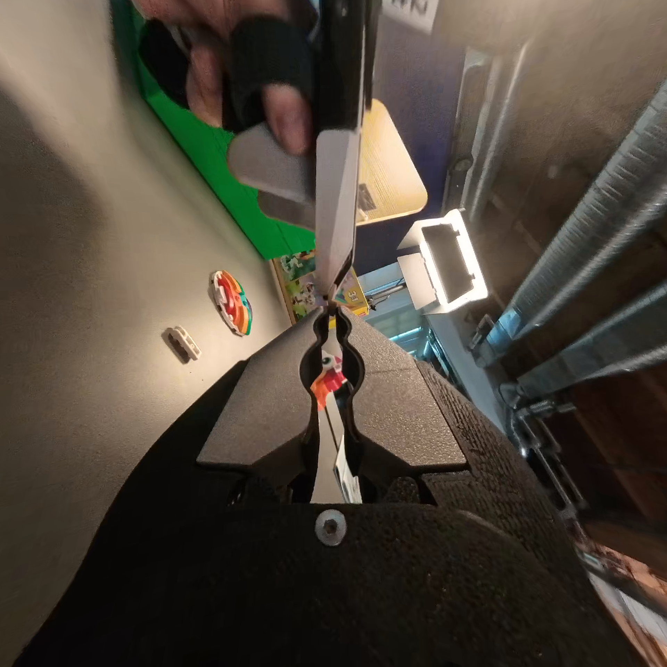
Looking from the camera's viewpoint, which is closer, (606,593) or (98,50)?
(98,50)

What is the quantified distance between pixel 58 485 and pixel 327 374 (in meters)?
0.225

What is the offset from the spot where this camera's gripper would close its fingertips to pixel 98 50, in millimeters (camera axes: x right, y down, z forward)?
(-168, -189, 47)

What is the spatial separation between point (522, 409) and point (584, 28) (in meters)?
4.029

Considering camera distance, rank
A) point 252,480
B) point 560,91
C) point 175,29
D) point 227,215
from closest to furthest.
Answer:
point 252,480 → point 175,29 → point 227,215 → point 560,91

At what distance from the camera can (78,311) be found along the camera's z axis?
0.111m

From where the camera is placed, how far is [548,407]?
136.52 inches

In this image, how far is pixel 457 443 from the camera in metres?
0.069

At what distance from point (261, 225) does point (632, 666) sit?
447 millimetres

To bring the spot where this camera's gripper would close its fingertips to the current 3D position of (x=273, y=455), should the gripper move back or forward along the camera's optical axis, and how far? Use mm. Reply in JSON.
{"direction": "back", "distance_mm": 87}

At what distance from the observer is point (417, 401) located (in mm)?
81

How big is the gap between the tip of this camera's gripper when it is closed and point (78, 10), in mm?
277

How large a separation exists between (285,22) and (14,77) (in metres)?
0.123

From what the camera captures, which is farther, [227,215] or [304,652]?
[227,215]

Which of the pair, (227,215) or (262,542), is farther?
(227,215)

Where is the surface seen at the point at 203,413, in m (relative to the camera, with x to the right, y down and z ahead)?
(-0.036, 0.022, 0.077)

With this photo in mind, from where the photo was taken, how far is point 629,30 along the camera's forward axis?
1775 millimetres

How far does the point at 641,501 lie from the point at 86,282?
485.7 cm

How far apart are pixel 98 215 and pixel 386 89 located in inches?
67.89

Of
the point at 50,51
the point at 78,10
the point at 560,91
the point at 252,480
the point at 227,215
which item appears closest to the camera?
the point at 252,480

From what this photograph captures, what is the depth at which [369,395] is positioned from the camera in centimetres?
8.3

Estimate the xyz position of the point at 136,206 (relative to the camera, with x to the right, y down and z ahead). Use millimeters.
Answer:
(-123, -79, 175)

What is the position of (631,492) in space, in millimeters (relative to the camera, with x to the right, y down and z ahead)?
(3267, 1747, 3069)

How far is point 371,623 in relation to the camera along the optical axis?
40 millimetres

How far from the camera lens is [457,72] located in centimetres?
139.1

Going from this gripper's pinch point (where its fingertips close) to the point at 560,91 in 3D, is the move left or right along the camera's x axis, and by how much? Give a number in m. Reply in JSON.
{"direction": "right", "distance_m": 1.860}

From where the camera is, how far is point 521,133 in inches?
109.33
